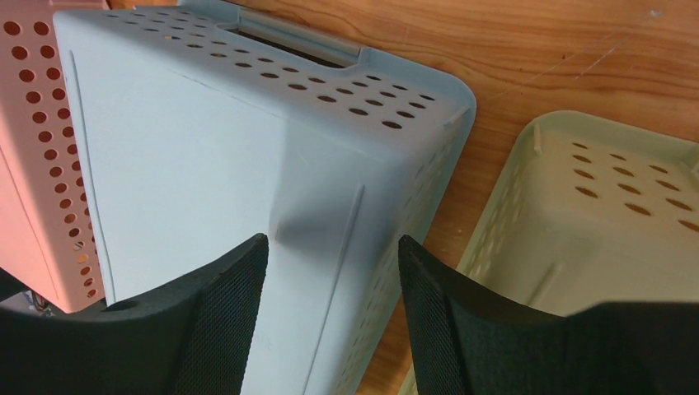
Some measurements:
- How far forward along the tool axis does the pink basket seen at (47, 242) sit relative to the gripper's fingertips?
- About 7.6 cm, forward only.
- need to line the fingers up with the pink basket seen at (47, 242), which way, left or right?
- That's left.
